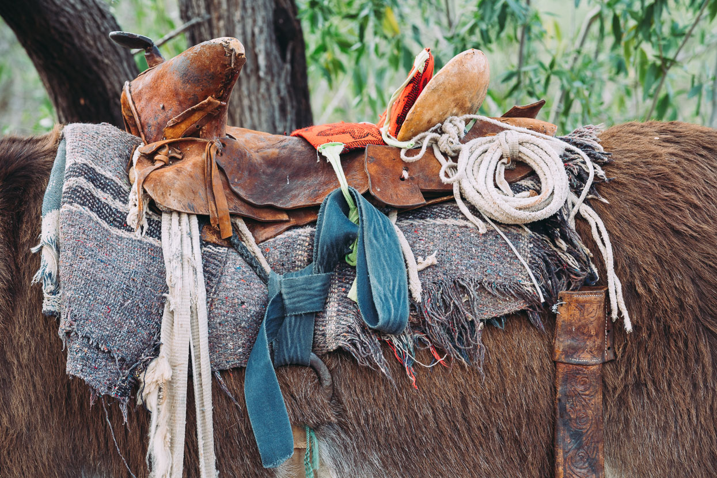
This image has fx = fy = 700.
The folded blue cloth at (310, 299): how long? (Unit: inches)
12.8
Length of the coiled white rope at (497, 192)? (Unit: inches)
14.5
distance from the orange textile with pattern at (342, 135) to the orange woven cloth at (370, 129)? (Unit: inches)
1.9
How wide should I open the fingers to get around the folded blue cloth at (310, 299)? (Unit: inches)
7.0
